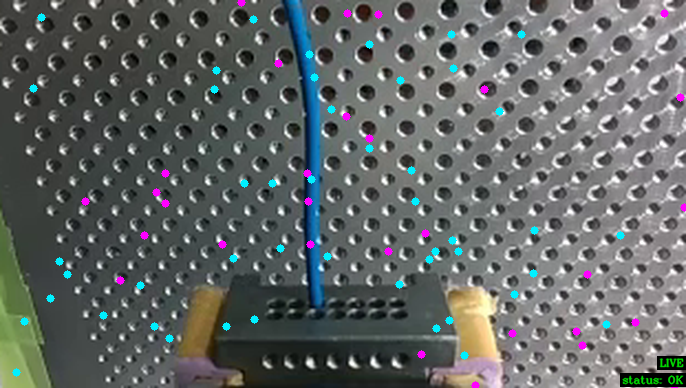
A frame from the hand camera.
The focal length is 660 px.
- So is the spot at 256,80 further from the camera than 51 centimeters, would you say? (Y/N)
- N.
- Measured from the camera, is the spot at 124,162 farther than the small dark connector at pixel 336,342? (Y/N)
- Y.
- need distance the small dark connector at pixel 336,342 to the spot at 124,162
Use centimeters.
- The segment joining the small dark connector at pixel 336,342 and the spot at 124,162 has a length of 30.1 centimeters.
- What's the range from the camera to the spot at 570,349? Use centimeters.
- The range from the camera to the spot at 570,349 is 41.5 centimeters.
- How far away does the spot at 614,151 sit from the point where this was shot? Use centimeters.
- The spot at 614,151 lies at roughly 34.6 centimeters from the camera.
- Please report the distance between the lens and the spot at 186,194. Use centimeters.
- The distance from the camera to the spot at 186,194 comes out to 38.1 centimeters.
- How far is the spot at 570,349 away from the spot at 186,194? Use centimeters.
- Measured in 3D, the distance from the spot at 570,349 to the spot at 186,194 is 25.4 centimeters.
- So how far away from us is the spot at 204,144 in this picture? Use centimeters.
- The camera is separated from the spot at 204,144 by 36.7 centimeters.
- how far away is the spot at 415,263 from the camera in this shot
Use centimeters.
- The spot at 415,263 is at a depth of 39.2 centimeters.
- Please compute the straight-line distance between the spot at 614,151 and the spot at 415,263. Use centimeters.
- Going straight from the spot at 614,151 to the spot at 415,263 covers 12.4 centimeters.
